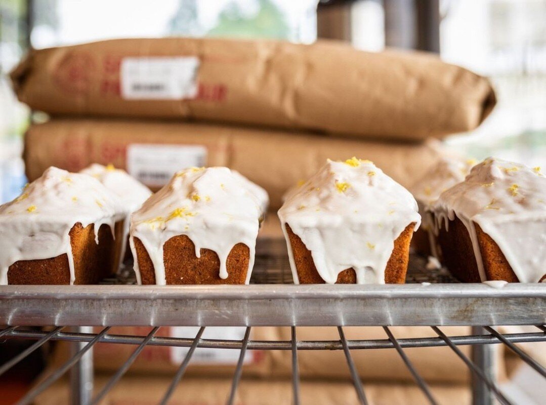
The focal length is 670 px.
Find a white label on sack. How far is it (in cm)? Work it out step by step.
Position in the image: (209, 352)
Edges: (171, 347), (251, 350)
Size in the image = √((251 − 171)² + (350 − 347)²) = 80 px
Actual size ≈ 10.4 cm
Distance = focal length × actual size ÷ size in the image = 670 × 10.4 ÷ 80 = 87.1 cm
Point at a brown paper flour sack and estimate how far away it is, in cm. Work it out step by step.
Position in the image: (260, 87)
Edges: (14, 74), (492, 100)
Size in the image = √((492 − 14)² + (100 − 74)²) = 479 px
Actual size ≈ 65.5 cm
Distance = focal length × actual size ÷ size in the image = 670 × 65.5 ÷ 479 = 91.6 cm
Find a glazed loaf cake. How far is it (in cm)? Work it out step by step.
Position in the image: (349, 226)
Edges: (285, 233), (419, 218)
Size in the image = √((419 − 285)² + (233 − 218)²) = 135 px
Actual size ≈ 11.2 cm
Distance = focal length × actual size ÷ size in the image = 670 × 11.2 ÷ 135 = 55.6 cm
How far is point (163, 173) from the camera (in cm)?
90.6
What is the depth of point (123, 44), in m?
0.930
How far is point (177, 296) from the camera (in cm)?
49.3
